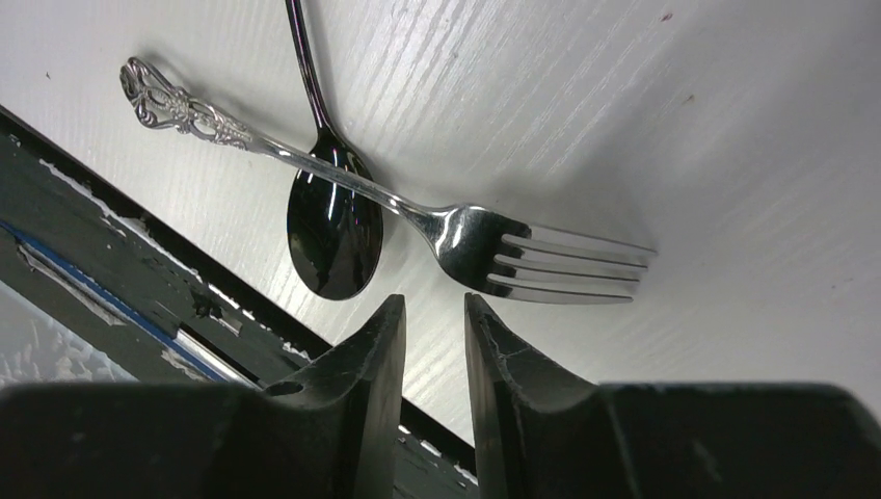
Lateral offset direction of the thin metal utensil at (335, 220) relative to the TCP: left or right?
left
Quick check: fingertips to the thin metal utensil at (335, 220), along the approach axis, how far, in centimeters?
2.1 cm
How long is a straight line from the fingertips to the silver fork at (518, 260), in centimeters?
3.3 cm
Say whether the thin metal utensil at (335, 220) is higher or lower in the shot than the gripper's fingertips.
higher
